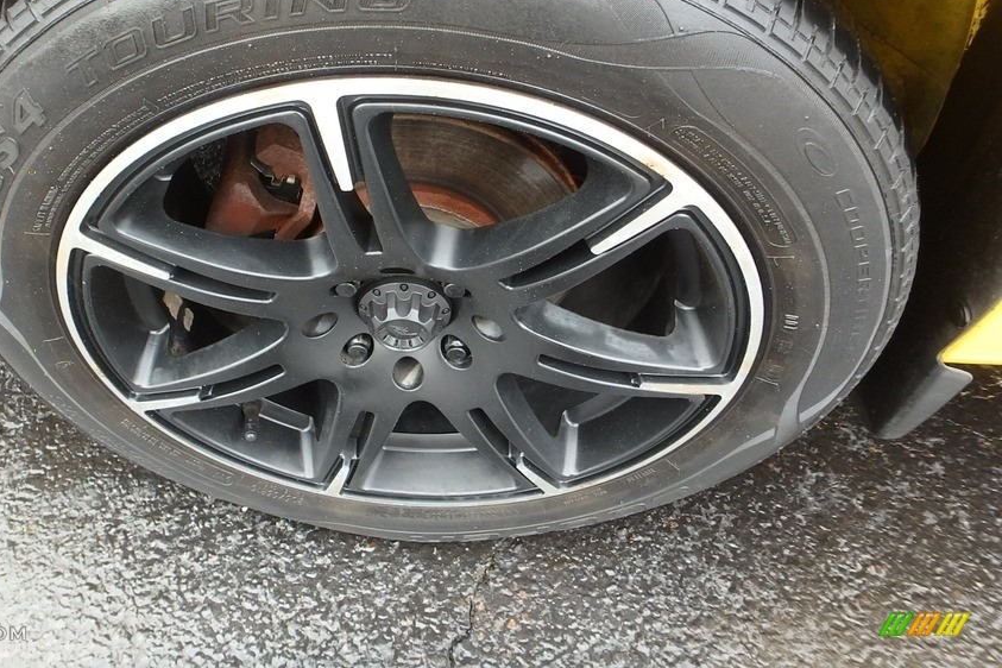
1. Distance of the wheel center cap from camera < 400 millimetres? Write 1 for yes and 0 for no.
0
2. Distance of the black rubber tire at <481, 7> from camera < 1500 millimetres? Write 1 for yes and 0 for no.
1
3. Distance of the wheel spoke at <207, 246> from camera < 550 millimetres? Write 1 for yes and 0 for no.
0
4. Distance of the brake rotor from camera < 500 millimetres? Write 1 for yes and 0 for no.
0
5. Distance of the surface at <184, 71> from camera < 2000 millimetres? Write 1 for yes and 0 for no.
1
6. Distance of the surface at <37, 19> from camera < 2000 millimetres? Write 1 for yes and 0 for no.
1
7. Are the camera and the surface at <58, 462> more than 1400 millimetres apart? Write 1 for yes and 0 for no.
0
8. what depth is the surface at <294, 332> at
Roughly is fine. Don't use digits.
Eight hundred forty-three millimetres.
